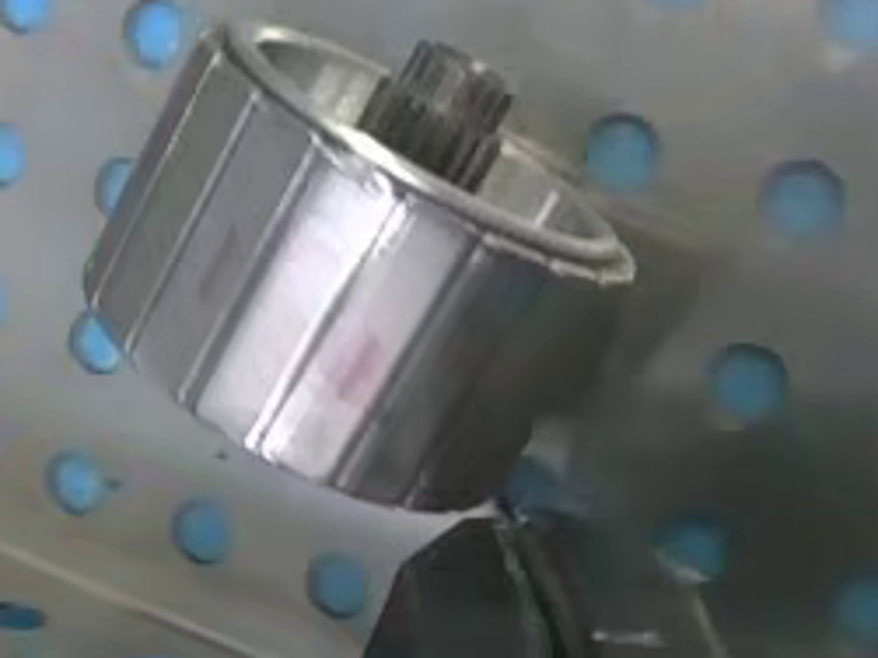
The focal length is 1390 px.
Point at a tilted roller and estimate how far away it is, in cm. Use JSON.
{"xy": [358, 257], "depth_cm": 8.5}
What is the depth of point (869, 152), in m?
0.108
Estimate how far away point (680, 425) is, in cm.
11.8
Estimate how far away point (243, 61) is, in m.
0.087
